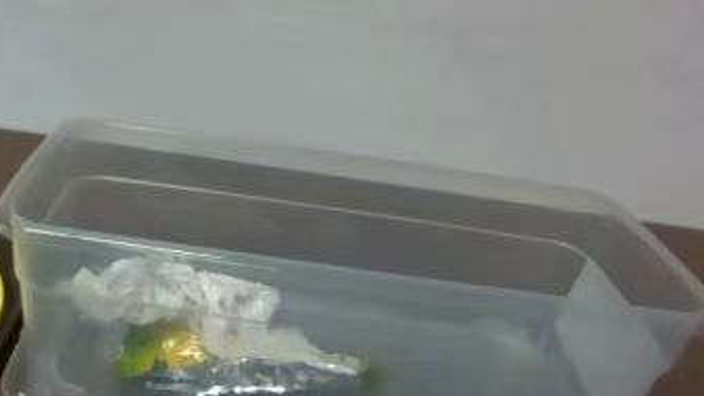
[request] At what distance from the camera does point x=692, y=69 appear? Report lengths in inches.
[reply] 24.1 inches
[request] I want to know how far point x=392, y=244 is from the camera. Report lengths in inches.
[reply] 16.4 inches
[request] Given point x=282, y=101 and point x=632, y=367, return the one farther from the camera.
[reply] point x=282, y=101
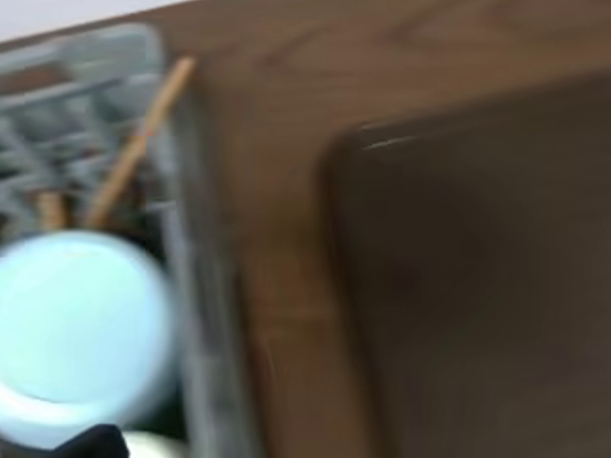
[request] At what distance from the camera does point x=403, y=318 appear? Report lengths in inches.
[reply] 16.5 inches
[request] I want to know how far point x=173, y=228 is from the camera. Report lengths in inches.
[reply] 14.6 inches
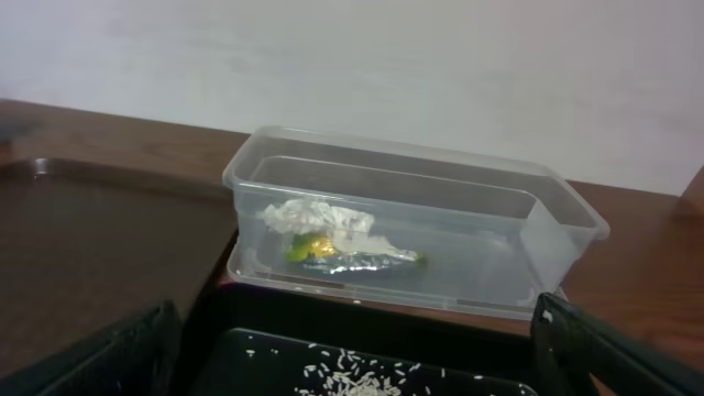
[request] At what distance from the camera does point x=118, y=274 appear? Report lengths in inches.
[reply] 12.2 inches
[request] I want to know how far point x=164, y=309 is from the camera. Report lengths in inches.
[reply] 3.5 inches
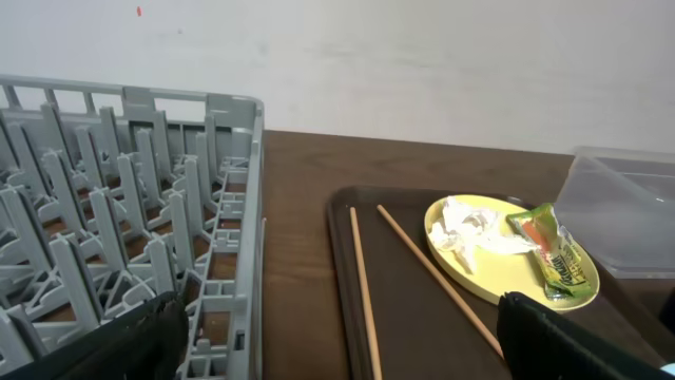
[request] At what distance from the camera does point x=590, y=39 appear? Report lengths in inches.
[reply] 22.9 inches
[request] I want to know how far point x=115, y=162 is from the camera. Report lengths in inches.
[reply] 15.6 inches
